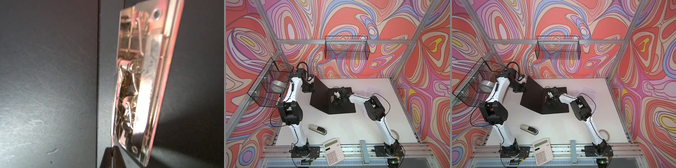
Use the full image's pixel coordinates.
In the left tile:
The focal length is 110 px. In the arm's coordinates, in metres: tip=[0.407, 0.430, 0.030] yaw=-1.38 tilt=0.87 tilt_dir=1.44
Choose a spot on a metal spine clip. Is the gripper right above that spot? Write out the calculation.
Metal spine clip: at (146, 75)
Spot straight below the gripper: (119, 146)
Error right in the image ≈ 0.022 m
Error up in the image ≈ 0.062 m
Image right, in the arm's axes = (cos(yaw), sin(yaw)) = (cos(-1.38), sin(-1.38)) = (0.190, -0.982)
Image up, in the arm's axes = (-sin(yaw), cos(yaw)) = (0.982, 0.190)
Move = error right * image right + error up * image up = 0.022 * (0.190, -0.982) + 0.062 * (0.982, 0.190) = (0.065, -0.010) m
New position = tip + move = (0.407, 0.430) + (0.065, -0.010) = (0.472, 0.420) m
Length of the move = sqrt(0.065^2 + (-0.010)^2) = 0.066 m
Lined up (within 0.02 m)? 0.066 >= 0.02, so no
